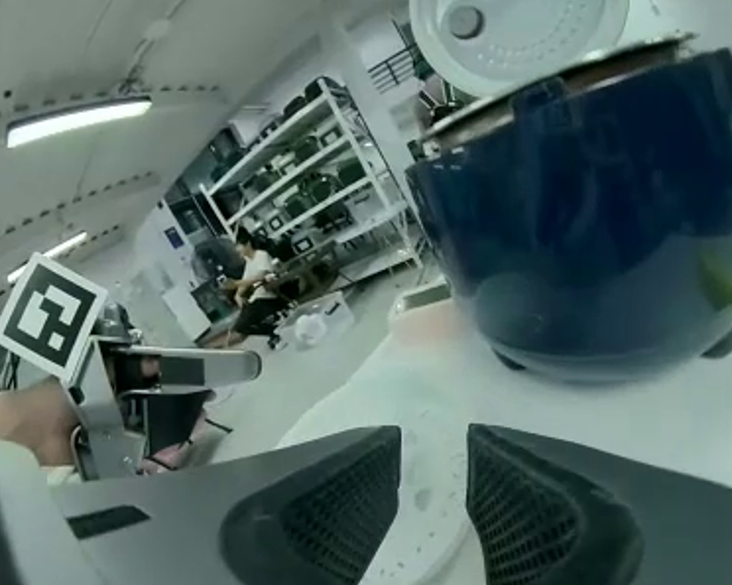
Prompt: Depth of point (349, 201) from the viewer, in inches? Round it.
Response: ~118 inches

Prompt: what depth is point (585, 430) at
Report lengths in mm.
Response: ~168 millimetres

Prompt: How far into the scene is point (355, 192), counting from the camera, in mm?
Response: ~2890 millimetres

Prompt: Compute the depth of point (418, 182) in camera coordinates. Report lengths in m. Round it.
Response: ~0.19 metres

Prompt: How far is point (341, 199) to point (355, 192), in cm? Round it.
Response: ~22 centimetres

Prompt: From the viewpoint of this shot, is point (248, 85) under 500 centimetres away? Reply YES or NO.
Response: YES

